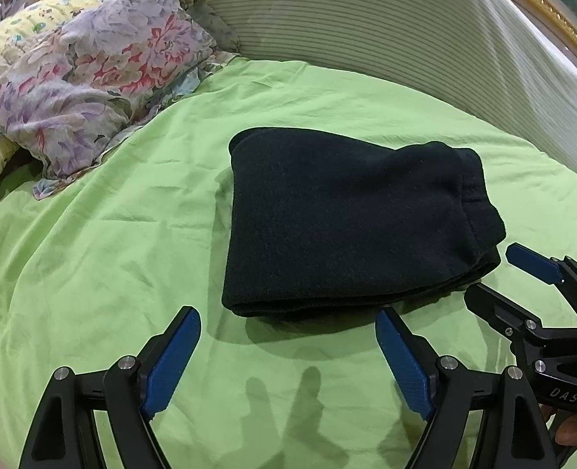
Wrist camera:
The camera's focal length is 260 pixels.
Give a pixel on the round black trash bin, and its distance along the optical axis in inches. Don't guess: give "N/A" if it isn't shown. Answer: N/A
Where in the image can you see the green bed? Don't guess: give "N/A" if it isn't shown. Answer: <84, 260>
For this image, is point <206, 244> less than 7 in away from the camera? Answer: No
